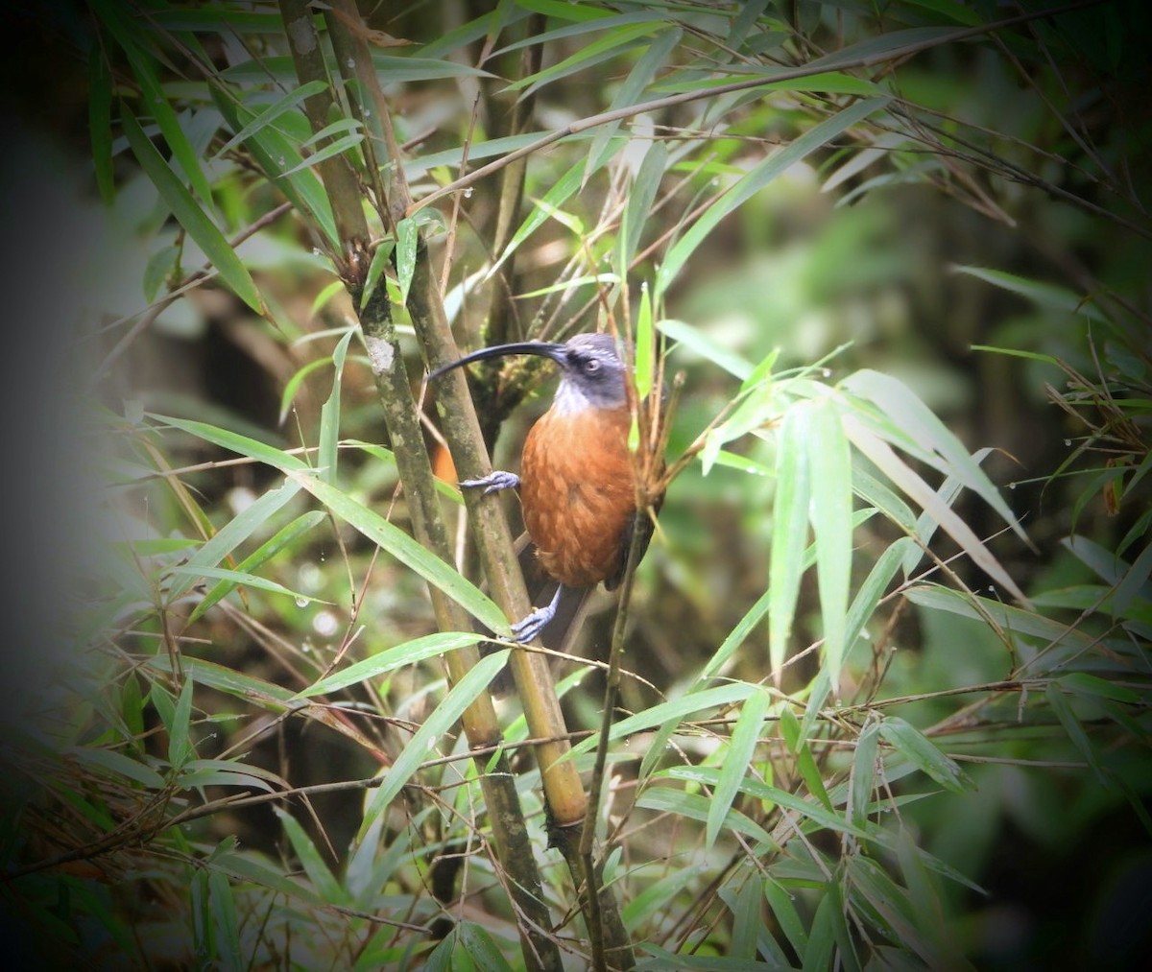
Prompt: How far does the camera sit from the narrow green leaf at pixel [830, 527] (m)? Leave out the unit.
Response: 0.477

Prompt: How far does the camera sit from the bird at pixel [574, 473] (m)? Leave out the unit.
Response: 0.594

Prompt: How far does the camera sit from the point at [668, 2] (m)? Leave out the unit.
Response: 0.544

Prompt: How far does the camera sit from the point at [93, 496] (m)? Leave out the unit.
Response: 0.572

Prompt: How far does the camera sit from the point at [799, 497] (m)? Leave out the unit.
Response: 0.478

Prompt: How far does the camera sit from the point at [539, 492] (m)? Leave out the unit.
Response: 0.601

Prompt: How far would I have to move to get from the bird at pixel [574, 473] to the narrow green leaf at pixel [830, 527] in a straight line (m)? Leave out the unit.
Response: 0.144

